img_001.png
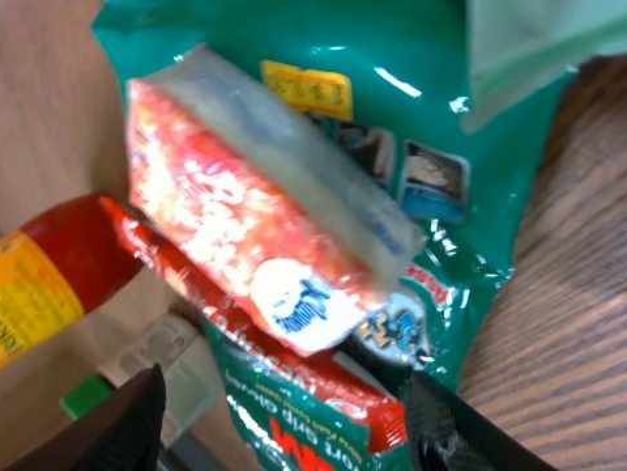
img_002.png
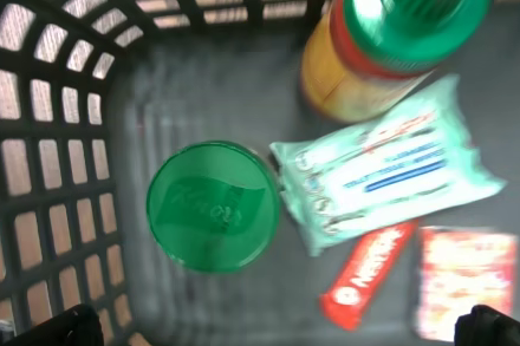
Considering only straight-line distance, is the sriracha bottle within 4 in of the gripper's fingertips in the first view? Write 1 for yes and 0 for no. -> 0
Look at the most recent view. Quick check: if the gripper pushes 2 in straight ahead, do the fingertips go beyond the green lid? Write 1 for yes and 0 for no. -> 0
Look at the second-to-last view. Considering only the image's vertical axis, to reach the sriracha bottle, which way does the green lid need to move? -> up
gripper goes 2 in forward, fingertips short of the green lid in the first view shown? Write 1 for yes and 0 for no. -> 1
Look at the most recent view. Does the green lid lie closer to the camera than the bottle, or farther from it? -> farther
